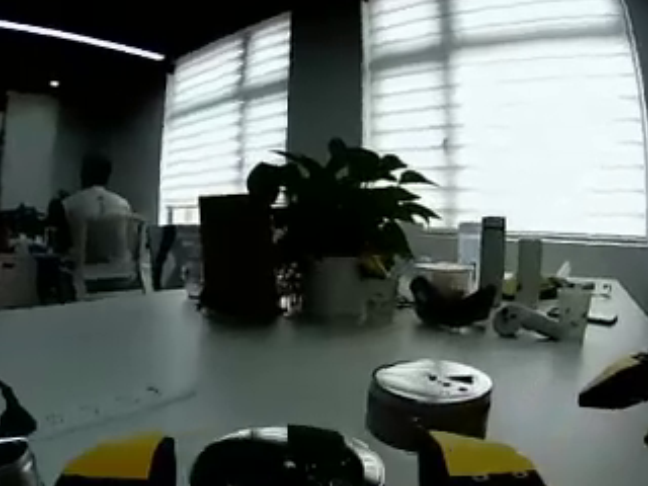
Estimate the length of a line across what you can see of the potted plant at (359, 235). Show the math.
Physical size ≈ 33.9 cm
Endpoints: (328, 158), (390, 312)
Size in the image = √((390 - 328)² + (312 - 158)²) = 166 px
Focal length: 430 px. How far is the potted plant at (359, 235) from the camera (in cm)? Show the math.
Distance from the camera = focal length × physical size / size in the image = 430 × 33.9 / 166 = 87.8 cm
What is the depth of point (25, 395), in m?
0.378
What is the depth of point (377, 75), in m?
2.638
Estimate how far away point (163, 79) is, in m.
4.233
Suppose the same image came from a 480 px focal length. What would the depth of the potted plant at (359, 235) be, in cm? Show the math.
Distance from the camera = focal length × physical size / size in the image = 480 × 33.9 / 166 = 98.0 cm
